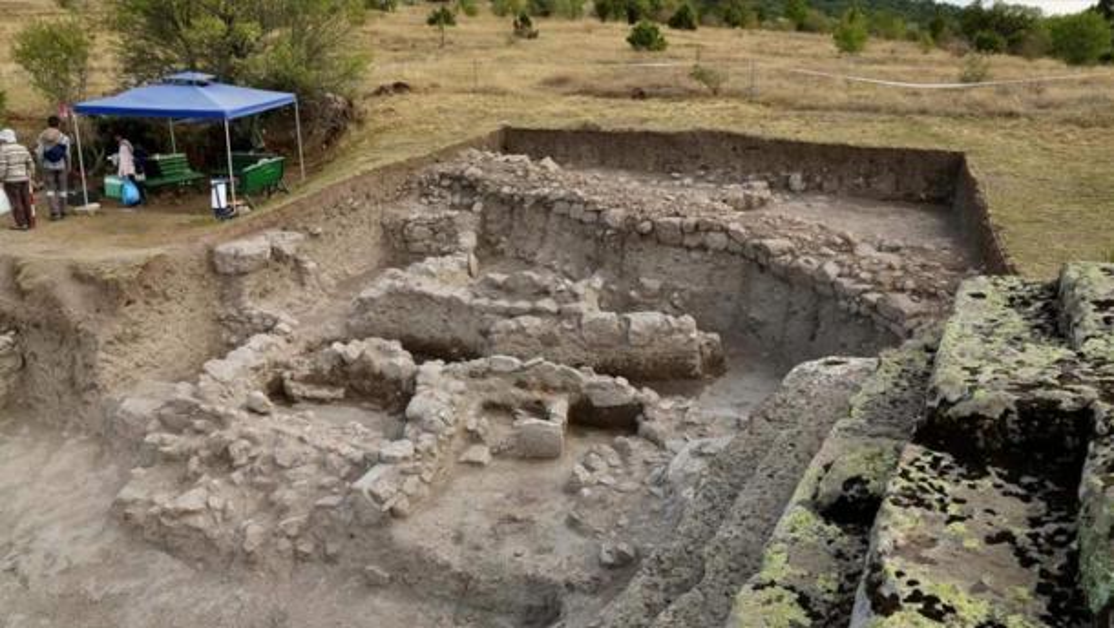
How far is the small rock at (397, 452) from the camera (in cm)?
762.5
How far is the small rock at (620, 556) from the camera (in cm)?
651.6
